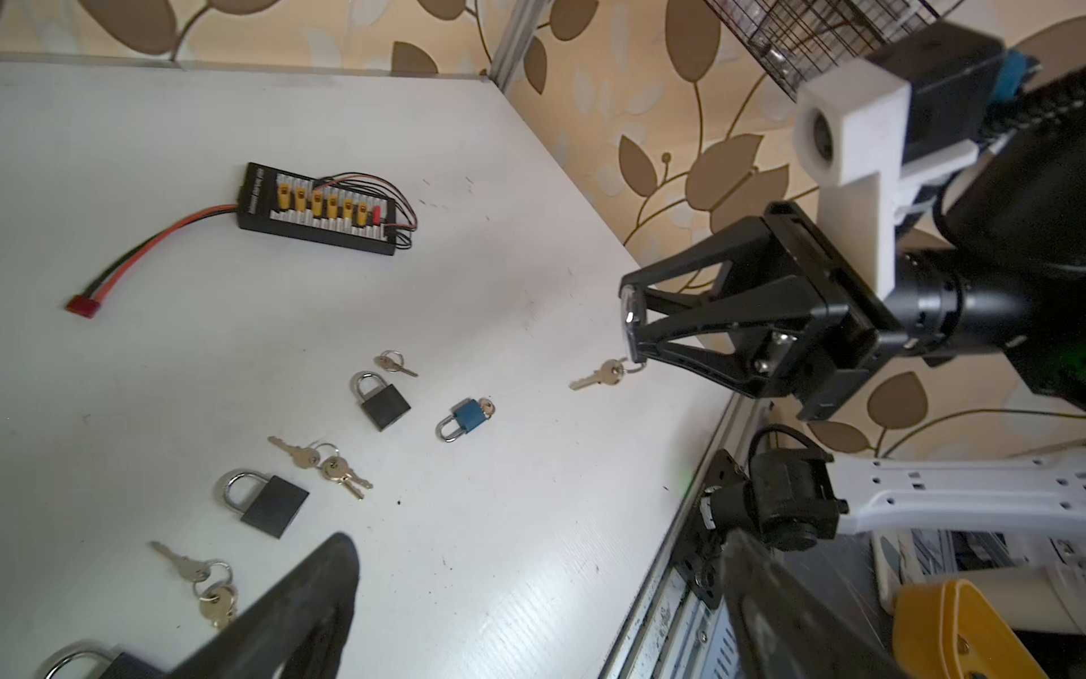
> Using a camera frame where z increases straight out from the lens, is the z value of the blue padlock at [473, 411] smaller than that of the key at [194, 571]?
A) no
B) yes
A
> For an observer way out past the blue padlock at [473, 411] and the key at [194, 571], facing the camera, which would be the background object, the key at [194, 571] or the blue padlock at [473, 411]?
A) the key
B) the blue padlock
A
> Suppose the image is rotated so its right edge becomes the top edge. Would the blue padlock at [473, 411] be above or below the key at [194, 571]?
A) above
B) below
A
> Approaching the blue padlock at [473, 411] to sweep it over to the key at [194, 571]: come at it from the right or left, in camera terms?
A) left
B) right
B
